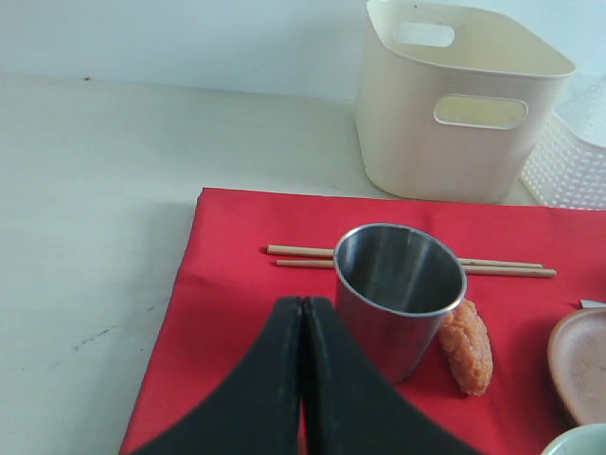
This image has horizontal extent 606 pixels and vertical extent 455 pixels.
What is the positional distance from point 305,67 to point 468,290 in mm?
397

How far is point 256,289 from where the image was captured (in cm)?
34.4

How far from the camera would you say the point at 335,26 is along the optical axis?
611 millimetres

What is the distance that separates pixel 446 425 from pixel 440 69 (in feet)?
0.870

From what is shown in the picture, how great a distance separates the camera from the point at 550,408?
0.292 m

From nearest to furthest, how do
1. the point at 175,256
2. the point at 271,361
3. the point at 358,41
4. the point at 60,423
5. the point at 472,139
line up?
the point at 271,361
the point at 60,423
the point at 175,256
the point at 472,139
the point at 358,41

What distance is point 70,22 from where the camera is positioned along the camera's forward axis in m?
0.606

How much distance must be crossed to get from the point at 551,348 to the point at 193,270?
0.252 metres

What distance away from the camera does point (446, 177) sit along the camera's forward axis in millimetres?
456

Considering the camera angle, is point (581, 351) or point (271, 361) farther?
point (581, 351)

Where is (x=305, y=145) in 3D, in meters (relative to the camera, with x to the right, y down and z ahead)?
(0.005, -0.072, 0.552)

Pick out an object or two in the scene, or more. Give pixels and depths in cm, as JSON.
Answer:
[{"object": "steel cup", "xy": [399, 284], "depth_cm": 31.8}]

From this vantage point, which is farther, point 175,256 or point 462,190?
point 462,190

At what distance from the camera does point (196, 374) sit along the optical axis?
282 mm

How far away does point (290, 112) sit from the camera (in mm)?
623

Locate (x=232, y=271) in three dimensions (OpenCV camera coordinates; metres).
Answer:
(-0.052, 0.049, 0.354)

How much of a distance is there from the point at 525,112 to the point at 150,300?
348 millimetres

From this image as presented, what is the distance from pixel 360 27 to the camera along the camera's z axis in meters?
0.612
